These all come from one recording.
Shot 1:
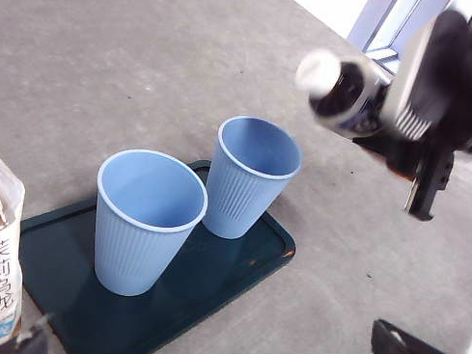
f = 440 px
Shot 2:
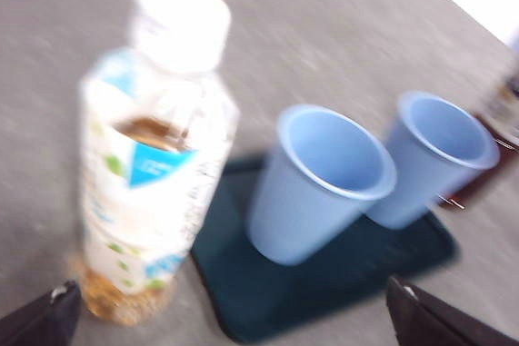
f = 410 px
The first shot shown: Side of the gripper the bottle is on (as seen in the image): right
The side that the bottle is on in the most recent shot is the left.
